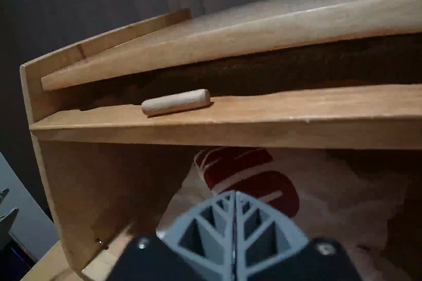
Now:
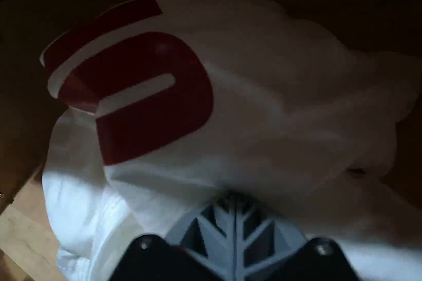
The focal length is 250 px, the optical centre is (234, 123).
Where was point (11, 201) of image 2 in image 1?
[106, 248]
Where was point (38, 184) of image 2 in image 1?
[129, 236]
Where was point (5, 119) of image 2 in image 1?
[111, 184]
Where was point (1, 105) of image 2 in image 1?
[110, 173]
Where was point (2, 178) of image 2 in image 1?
[100, 228]
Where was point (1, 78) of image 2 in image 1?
[113, 154]
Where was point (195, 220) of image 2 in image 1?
on the gripper
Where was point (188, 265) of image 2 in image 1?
on the gripper
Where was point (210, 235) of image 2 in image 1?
on the gripper
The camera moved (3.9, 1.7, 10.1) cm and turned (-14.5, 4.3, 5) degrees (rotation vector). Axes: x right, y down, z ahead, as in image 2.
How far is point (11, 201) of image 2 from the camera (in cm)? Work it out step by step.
Match in image 1: (106, 248)
Lens distortion: too large to triangulate
Estimated depth ≈ 20.4 cm
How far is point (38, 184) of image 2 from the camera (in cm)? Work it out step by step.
Match in image 1: (129, 236)
Lens distortion: too large to triangulate
Estimated depth ≈ 20.9 cm
